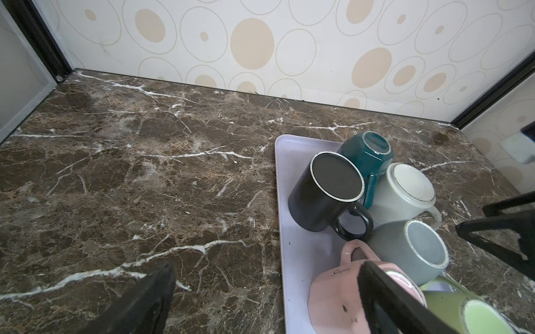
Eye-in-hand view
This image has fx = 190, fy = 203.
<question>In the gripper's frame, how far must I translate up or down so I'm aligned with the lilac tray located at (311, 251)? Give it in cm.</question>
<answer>14.9 cm down</answer>
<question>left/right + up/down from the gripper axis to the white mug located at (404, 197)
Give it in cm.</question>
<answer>21.7 cm to the right, then 8.0 cm down</answer>
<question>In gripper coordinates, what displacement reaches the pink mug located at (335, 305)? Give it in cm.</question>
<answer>7.3 cm to the right, then 11.6 cm down, then 5.0 cm forward</answer>
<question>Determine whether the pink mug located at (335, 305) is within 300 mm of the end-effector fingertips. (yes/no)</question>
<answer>yes</answer>
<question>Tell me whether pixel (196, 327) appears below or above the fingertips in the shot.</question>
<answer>below</answer>
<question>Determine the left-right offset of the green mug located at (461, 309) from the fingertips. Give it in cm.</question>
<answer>19.3 cm to the right</answer>
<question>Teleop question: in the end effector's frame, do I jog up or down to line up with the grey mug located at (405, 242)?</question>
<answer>down</answer>
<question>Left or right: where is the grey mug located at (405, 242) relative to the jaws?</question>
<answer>right</answer>
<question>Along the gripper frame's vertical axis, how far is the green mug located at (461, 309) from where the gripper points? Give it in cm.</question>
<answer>10.9 cm down</answer>
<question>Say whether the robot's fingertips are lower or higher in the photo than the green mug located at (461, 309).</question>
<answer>higher</answer>
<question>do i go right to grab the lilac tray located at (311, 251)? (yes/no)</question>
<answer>yes</answer>
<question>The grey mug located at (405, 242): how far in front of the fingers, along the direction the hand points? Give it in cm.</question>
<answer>9.1 cm</answer>
